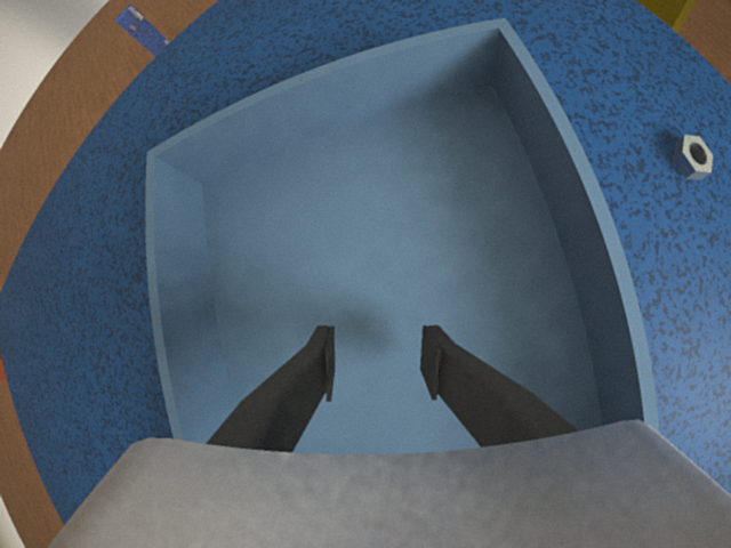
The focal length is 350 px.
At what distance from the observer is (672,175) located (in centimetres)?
16.0

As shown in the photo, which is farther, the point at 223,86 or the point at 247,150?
the point at 223,86

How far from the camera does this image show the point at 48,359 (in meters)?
0.263

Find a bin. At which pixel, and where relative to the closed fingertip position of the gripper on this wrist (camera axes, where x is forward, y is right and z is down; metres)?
[392, 247], offset (0.033, 0.009, -0.049)

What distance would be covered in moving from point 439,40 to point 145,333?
0.272 meters

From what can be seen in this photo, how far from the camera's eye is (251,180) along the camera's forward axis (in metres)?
0.221

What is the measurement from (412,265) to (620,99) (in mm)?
184

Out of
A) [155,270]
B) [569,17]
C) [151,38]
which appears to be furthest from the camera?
[151,38]

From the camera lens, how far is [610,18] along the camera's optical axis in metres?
0.182

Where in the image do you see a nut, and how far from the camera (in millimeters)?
[698,154], 150 millimeters

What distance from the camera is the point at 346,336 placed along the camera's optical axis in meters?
0.191

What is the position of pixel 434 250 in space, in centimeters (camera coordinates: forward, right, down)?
(18.7, 3.7, -1.3)

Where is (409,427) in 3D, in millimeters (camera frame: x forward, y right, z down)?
(175, 23, 82)

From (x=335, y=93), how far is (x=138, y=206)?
192mm

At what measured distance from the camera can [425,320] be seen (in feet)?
0.598

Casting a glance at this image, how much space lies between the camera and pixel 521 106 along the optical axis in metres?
0.162

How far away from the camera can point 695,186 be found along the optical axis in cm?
15.4

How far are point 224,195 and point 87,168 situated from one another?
0.218 meters

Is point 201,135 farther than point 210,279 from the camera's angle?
No
